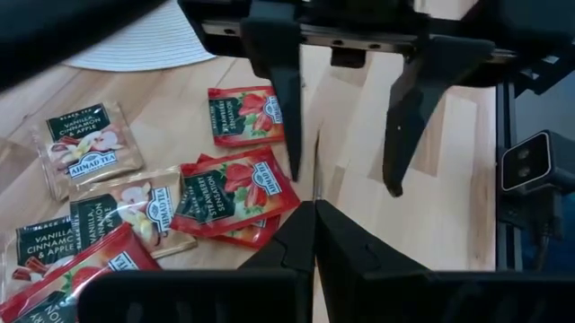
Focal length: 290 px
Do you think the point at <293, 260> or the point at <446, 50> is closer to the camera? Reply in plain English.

Of the point at <293, 260> and the point at <446, 50>, the one in front from the camera's view is the point at <293, 260>.

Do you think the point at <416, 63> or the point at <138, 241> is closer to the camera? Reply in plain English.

Of the point at <416, 63> and the point at <138, 241>, the one in front from the camera's view is the point at <416, 63>.

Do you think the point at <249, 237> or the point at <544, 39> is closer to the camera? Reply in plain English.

Of the point at <249, 237> and the point at <544, 39>, the one in front from the camera's view is the point at <544, 39>.

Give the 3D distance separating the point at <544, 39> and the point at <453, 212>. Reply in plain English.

The point at <544, 39> and the point at <453, 212> sit about 15.7cm from each other.

